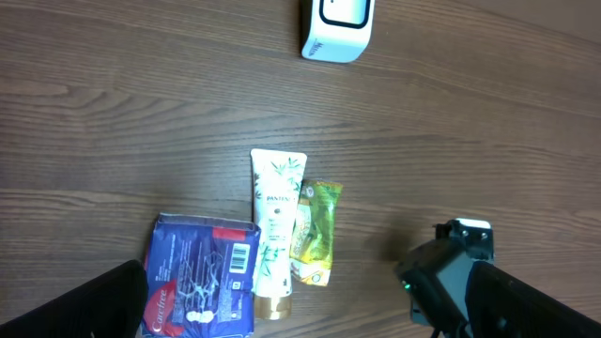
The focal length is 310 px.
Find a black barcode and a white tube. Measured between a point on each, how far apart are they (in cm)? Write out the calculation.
Black barcode: pixel (240, 250), depth ≈ 35.1 cm
White tube: pixel (278, 165), depth ≈ 41.2 cm
Offset in the image plane ≈ 10.6 cm
Depth offset = 41.2 − 35.1 = 6.1 cm
Distance = √(offset in the image plane² + depth offset²) = √(10.6² + 6.1²) = 12.2 cm
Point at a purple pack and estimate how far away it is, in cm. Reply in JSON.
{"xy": [201, 256], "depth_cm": 33.5}
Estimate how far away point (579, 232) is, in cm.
60.7
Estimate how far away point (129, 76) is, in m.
0.380
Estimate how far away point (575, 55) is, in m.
0.645
